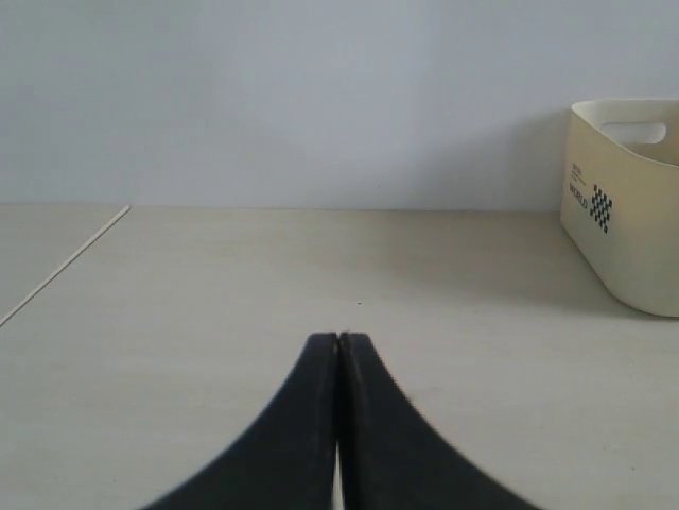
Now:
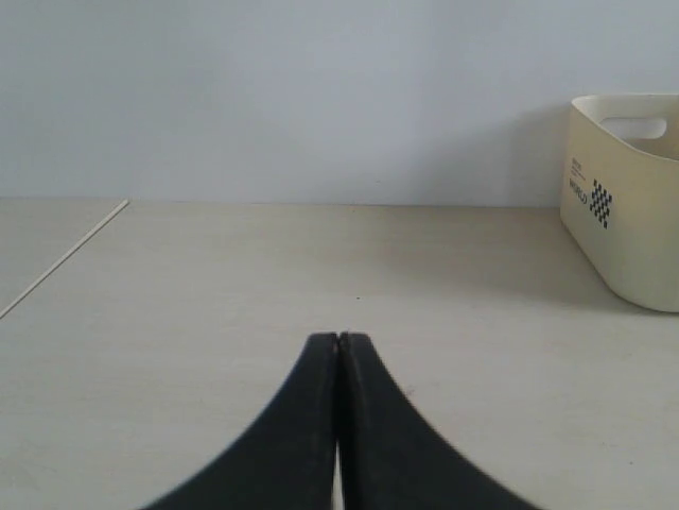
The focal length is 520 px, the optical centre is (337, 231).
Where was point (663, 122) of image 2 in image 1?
[663, 127]
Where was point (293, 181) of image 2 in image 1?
[293, 186]
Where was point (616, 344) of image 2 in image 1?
[618, 349]
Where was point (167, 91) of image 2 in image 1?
[167, 98]
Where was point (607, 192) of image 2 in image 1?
[607, 197]
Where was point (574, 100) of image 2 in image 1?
[574, 105]
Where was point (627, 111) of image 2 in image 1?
[626, 116]
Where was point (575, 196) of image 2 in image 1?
[575, 200]
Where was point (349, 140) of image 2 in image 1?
[349, 146]
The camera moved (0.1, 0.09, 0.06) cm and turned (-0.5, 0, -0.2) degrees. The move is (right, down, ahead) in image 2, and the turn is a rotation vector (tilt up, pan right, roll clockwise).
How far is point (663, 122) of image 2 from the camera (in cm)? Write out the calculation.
Same point in image 1: (663, 127)
Lens distortion: small
Without the rotation = (663, 127) rotated by (0.5, 0, 0.2) degrees = (664, 123)
Shift in x = 664 − 663 = 1 px, too small to triangulate
Estimated depth ≈ 55.8 cm
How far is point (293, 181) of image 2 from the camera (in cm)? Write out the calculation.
Same point in image 1: (293, 186)
Lens distortion: small
Without the rotation = (293, 186) rotated by (0.5, 0, 0.2) degrees = (293, 181)
Shift in x = 293 − 293 = 0 px, too small to triangulate
Estimated depth ≈ 67.0 cm
